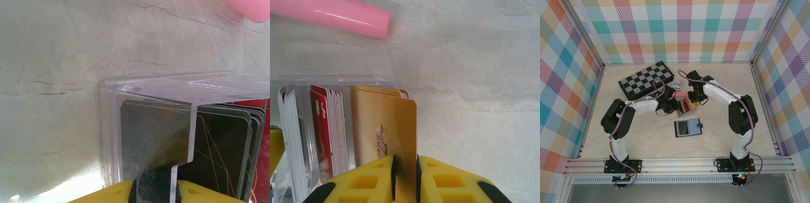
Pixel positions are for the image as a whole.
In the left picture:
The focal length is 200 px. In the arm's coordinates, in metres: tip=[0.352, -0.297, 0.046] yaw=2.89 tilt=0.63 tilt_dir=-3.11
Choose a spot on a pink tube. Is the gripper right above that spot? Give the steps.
Pink tube: at (252, 3)
Spot straight below the gripper: (154, 191)
Error right in the image ≈ 0.069 m
Error up in the image ≈ 0.088 m
Image right, in the arm's axes = (cos(yaw), sin(yaw)) = (cos(2.89), sin(2.89)) = (-0.969, 0.249)
Image up, in the arm's axes = (-sin(yaw), cos(yaw)) = (-0.249, -0.969)
Move = error right · image right + error up · image up = 0.069 · (-0.969, 0.249) + 0.088 · (-0.249, -0.969) = (-0.089, -0.068) m
Goal = tip + move = (0.352, -0.297) + (-0.089, -0.068) = (0.263, -0.365) m
Length of the move = √((-0.089)² + (-0.068)²) = 0.112 m
Lined up (within 0.02 m)? 0.112 ≥ 0.02, so no
